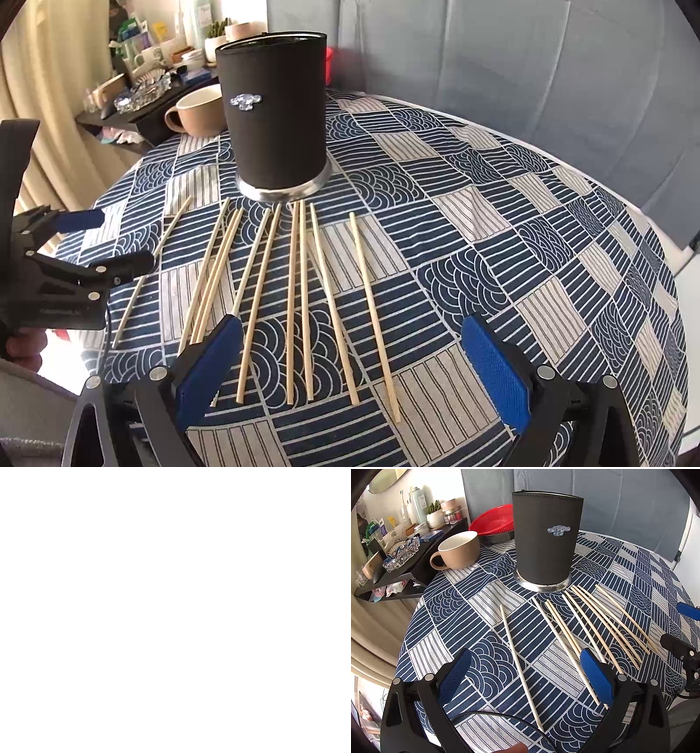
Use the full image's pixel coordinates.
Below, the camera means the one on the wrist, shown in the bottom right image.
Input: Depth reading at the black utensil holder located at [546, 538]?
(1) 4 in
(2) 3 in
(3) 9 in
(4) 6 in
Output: (4)
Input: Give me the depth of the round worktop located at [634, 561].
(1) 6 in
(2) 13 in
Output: (2)
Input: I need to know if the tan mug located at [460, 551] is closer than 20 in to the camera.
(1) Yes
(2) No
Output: (1)
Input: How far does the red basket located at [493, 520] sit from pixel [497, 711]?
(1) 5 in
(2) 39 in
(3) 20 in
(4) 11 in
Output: (3)
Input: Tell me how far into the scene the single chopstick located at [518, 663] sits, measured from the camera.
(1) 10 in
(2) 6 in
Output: (2)
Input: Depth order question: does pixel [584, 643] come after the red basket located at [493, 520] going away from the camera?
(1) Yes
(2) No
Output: (2)
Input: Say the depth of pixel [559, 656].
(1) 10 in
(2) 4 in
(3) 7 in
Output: (3)
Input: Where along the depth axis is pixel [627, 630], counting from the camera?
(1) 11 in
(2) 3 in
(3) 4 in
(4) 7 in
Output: (4)
